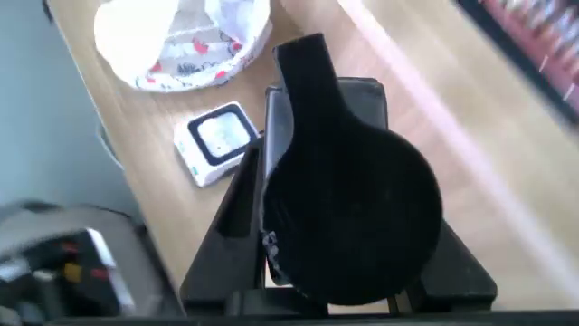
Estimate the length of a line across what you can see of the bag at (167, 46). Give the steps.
True span ≈ 29.1 cm
Edges: (96, 46), (263, 46)
Span in the image = 263 - 96 = 167 px
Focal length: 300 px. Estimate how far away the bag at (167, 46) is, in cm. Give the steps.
Distance from the camera = focal length × true span / span in the image = 300 × 29.1 / 167 = 52.3 cm
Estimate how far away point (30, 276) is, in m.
0.774
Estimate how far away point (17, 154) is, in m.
1.039
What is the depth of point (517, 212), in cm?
31.8
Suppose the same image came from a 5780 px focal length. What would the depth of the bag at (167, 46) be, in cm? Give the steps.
Distance from the camera = focal length × true span / span in the image = 5780 × 29.1 / 167 = 1007.2 cm
